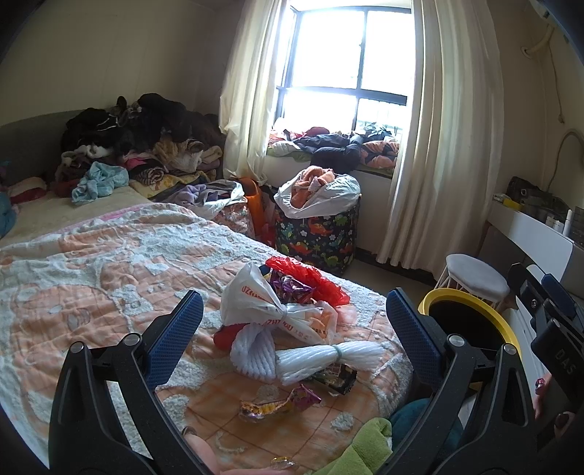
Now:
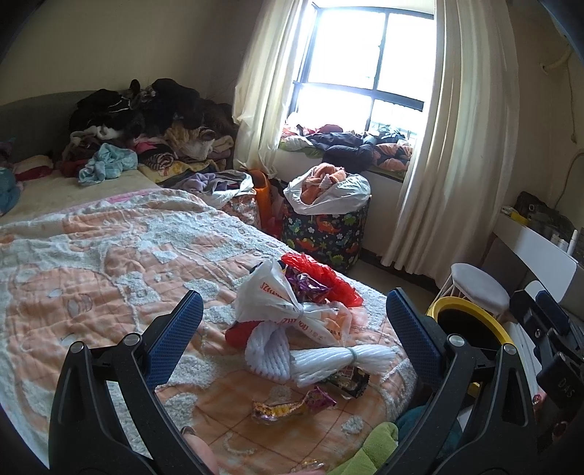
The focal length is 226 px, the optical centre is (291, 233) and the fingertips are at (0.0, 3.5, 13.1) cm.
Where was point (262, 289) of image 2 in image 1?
[244, 292]
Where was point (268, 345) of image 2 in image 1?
[253, 346]
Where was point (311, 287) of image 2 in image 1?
[295, 288]
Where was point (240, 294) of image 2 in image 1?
[223, 299]
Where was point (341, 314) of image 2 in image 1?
[326, 312]
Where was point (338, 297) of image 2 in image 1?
[323, 296]
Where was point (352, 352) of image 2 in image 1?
[336, 349]
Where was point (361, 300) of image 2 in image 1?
[348, 298]
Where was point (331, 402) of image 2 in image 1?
[316, 399]
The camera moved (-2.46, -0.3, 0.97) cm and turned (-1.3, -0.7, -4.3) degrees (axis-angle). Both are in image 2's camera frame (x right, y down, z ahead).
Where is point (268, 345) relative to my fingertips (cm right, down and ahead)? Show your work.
In image 1: (253, 346)
Lens distortion: too large to triangulate
Depth ≈ 22.8 cm
Right of the camera ≈ -2.6 cm
Down from the camera ≈ 12.5 cm
From the fingertips = (right, down, depth) - fingertips = (-2.6, 12.5, 22.8) - (0.0, 3.5, 13.1) = (-2.6, 9.0, 9.7) cm
Between the fingers? no
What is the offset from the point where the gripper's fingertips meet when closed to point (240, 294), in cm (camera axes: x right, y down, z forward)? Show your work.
In image 1: (223, 299)
Lens distortion: too large to triangulate
Depth ≈ 25.4 cm
Right of the camera ≈ -6.1 cm
Down from the camera ≈ 7.2 cm
From the fingertips = (right, down, depth) - fingertips = (-6.1, 7.2, 25.4) - (0.0, 3.5, 13.1) = (-6.1, 3.7, 12.3) cm
Between the fingers? no
